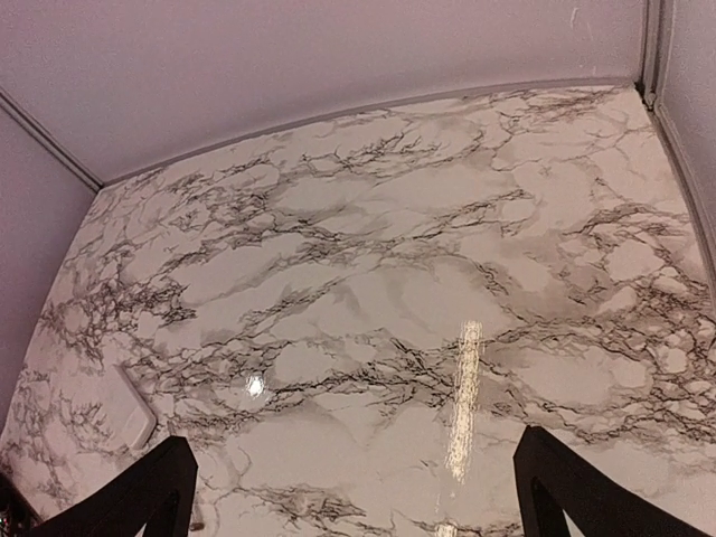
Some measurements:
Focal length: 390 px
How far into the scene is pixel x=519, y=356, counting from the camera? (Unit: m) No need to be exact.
About 0.29 metres from the camera.
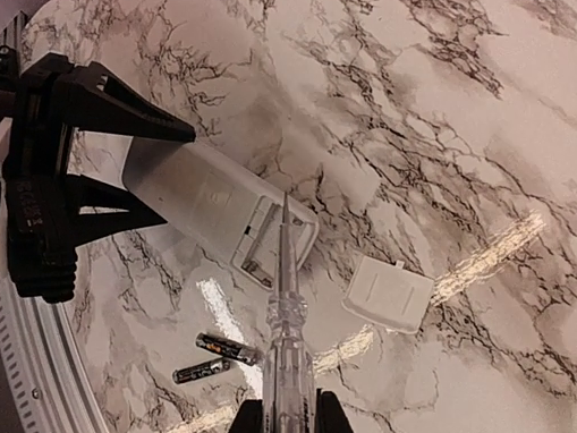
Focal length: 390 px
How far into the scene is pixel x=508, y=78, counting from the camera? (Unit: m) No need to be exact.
About 0.23 metres from the camera.
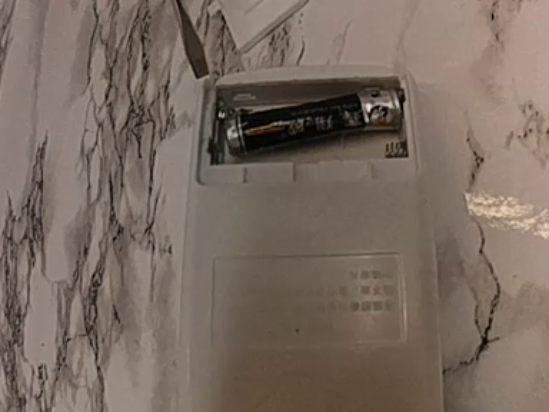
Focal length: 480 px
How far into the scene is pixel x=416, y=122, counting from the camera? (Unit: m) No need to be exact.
About 0.11 metres from the camera.
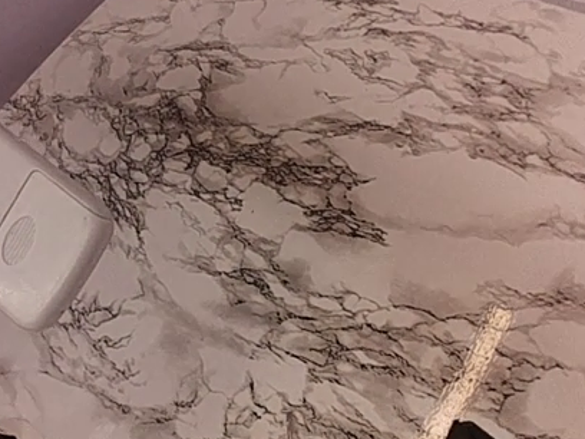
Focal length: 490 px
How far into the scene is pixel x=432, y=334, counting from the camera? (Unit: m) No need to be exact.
About 0.31 metres from the camera.
